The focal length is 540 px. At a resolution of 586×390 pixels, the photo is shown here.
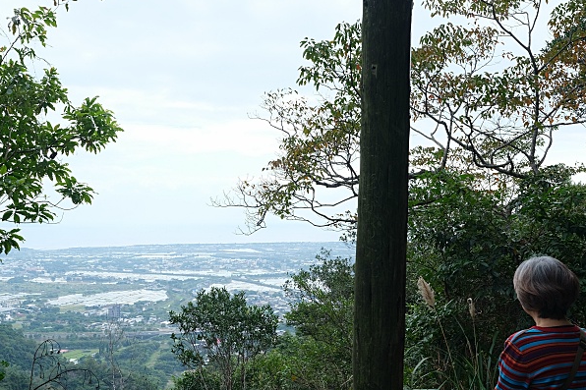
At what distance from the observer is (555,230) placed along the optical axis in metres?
4.64

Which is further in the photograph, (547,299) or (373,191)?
(547,299)

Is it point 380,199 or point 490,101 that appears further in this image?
point 490,101

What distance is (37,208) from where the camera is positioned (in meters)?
4.72

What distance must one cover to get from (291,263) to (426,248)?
11555mm

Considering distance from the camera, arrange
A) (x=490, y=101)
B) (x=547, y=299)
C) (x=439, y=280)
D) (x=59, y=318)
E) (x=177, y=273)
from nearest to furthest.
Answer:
1. (x=547, y=299)
2. (x=439, y=280)
3. (x=490, y=101)
4. (x=59, y=318)
5. (x=177, y=273)

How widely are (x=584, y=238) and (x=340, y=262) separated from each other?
898 centimetres

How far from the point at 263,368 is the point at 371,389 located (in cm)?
1073

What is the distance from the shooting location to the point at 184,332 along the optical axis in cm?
1036

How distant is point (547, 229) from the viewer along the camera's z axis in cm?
465

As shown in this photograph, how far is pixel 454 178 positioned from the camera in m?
5.10

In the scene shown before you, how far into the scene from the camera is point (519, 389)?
199 centimetres

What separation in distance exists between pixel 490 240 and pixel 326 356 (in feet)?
19.8

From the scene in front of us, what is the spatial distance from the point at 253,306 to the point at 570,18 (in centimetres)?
807

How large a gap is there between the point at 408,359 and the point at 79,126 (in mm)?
3800

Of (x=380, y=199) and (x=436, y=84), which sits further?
(x=436, y=84)

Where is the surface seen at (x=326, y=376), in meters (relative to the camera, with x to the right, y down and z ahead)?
(0.49, 2.82, 8.18)

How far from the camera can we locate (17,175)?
182 inches

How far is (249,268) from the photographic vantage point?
32173 millimetres

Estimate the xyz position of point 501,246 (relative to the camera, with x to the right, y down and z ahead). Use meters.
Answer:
(1.68, 0.44, 4.65)

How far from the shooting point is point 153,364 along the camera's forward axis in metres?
28.2

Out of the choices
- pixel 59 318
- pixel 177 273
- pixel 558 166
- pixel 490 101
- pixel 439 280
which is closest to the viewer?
pixel 439 280

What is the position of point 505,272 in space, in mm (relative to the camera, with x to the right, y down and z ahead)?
(1708, 659, 4616)
